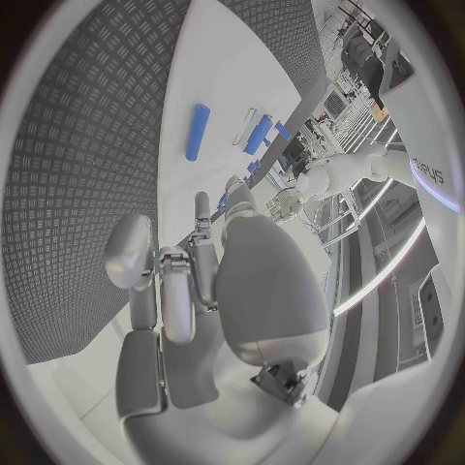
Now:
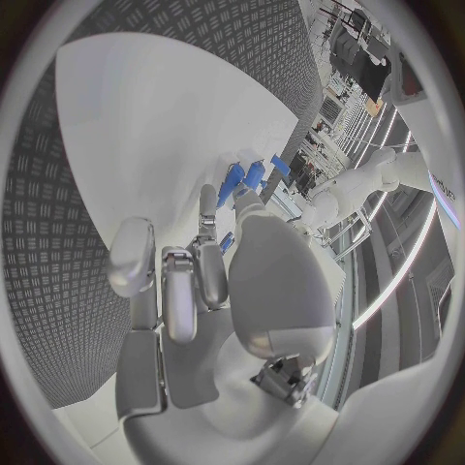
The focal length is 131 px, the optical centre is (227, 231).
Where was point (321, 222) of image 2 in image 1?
[312, 192]
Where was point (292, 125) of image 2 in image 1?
[295, 101]
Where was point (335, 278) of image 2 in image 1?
[321, 264]
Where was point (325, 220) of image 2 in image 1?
[316, 190]
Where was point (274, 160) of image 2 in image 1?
[278, 126]
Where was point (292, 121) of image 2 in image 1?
[295, 97]
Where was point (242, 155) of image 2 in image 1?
[257, 106]
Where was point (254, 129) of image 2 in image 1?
[267, 90]
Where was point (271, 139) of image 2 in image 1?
[277, 106]
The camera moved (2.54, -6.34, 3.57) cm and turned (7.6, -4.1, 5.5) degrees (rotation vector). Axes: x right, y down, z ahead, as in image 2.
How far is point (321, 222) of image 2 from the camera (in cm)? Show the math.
In image 1: (312, 192)
Lens distortion: too large to triangulate
Depth by eye ≈ 32.2 cm
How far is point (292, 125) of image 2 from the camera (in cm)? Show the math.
In image 1: (295, 101)
Lens distortion: too large to triangulate
Depth by eye ≈ 23.2 cm
